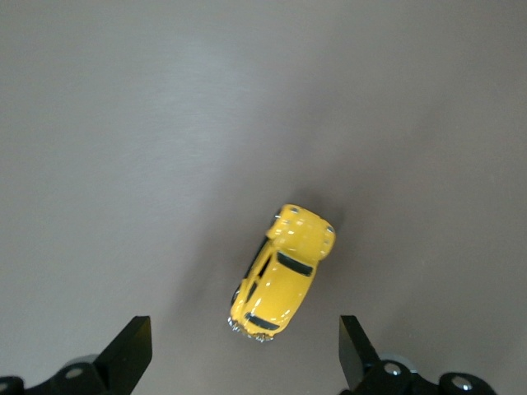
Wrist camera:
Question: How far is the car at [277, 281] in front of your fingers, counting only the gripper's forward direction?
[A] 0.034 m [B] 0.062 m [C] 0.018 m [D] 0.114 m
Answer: [B] 0.062 m

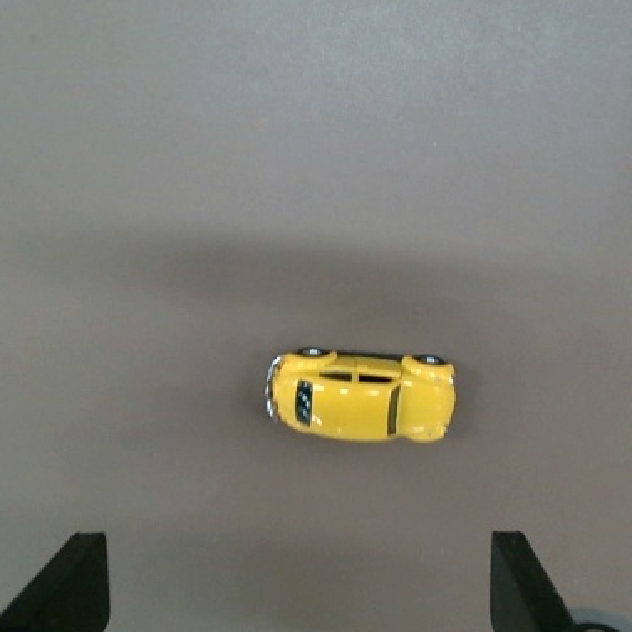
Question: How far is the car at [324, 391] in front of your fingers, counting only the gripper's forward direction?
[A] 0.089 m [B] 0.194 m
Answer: [B] 0.194 m

